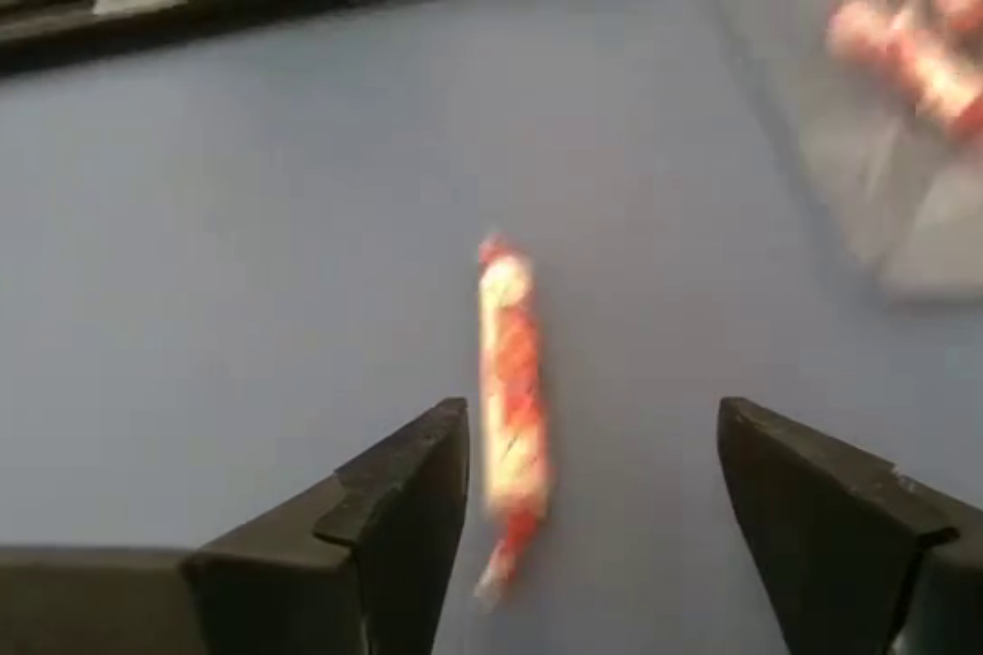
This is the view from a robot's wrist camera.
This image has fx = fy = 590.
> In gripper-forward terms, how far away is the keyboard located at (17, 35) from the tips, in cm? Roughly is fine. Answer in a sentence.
The remaining forward travel before the fingers are even with the keyboard located at (17, 35) is 23 centimetres.
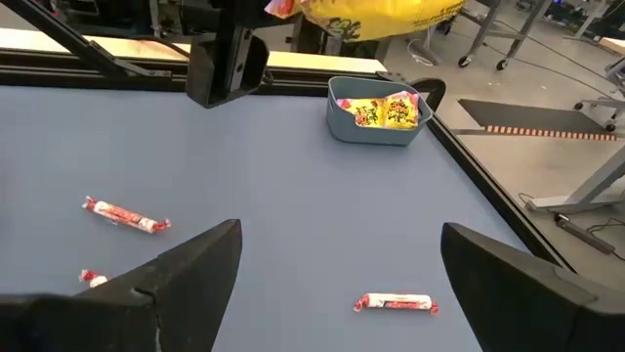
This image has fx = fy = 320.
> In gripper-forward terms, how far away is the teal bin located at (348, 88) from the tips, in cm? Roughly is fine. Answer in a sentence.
The remaining forward travel before the fingers are even with the teal bin located at (348, 88) is 44 centimetres.
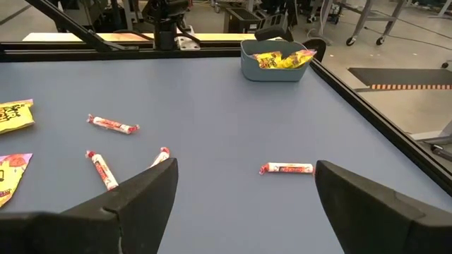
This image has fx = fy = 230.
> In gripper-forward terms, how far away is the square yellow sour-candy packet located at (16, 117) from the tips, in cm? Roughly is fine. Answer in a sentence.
The remaining forward travel before the fingers are even with the square yellow sour-candy packet located at (16, 117) is 22 centimetres.
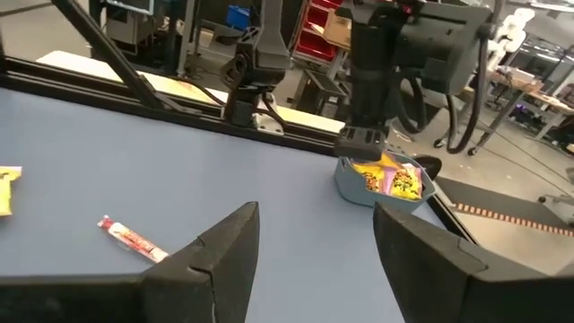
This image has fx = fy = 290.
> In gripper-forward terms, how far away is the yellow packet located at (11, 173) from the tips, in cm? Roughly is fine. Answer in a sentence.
The remaining forward travel before the fingers are even with the yellow packet located at (11, 173) is 16 centimetres.
